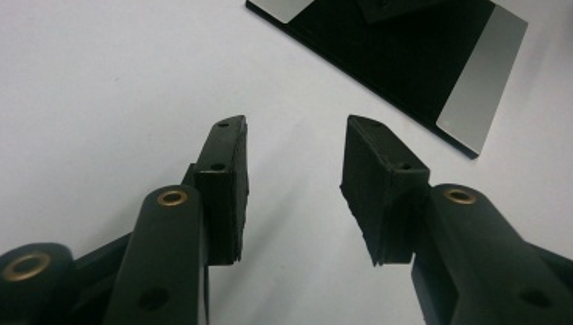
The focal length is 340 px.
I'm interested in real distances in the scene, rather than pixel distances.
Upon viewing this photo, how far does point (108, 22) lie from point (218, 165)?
13.6cm

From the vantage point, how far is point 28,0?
0.164 m

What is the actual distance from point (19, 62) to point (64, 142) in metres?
0.048

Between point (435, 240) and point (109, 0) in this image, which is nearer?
point (435, 240)

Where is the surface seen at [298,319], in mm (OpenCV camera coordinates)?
(4, 59, 127)

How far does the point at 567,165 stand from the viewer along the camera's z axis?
0.210 metres

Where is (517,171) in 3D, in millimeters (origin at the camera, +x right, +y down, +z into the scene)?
(132, 5, 196)

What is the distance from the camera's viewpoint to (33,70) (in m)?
0.147

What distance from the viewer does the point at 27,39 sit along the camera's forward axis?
154 millimetres

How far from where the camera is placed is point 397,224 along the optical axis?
0.081m

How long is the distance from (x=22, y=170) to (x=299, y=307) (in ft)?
0.392

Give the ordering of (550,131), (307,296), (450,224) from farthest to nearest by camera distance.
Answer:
(550,131)
(307,296)
(450,224)

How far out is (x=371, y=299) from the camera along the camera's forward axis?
139mm

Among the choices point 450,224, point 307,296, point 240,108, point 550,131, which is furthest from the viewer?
point 550,131

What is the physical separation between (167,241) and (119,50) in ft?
0.448

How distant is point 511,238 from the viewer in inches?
2.46

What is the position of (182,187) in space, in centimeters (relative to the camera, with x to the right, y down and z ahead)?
(-2.5, 0.6, 8.1)

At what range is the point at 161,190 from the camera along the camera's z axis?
0.081 m

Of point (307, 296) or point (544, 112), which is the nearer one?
point (307, 296)

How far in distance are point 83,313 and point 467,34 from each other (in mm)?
271

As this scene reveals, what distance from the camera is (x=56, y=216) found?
0.122 metres

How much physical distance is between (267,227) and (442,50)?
0.564ft

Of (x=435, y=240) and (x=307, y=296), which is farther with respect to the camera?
(x=307, y=296)
